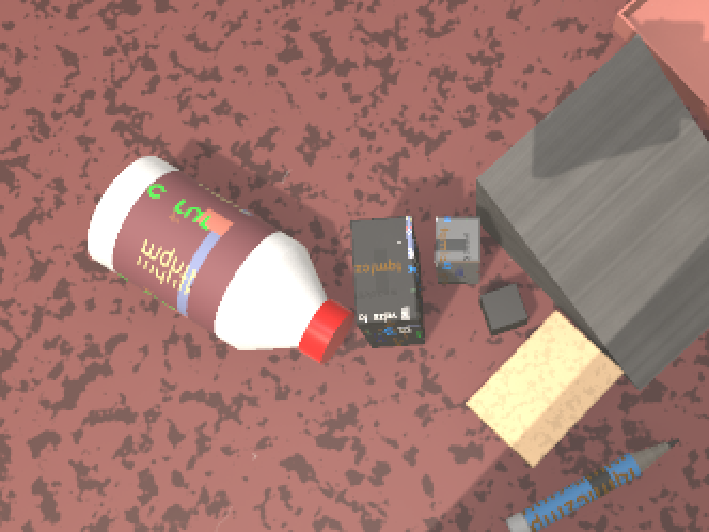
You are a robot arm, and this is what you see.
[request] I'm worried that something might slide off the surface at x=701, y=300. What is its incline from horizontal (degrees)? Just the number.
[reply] 30
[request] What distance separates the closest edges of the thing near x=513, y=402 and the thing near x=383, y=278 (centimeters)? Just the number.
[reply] 4
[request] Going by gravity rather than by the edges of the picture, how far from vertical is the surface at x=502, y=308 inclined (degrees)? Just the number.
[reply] 90
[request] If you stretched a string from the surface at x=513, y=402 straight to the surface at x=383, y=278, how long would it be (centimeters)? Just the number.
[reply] 10
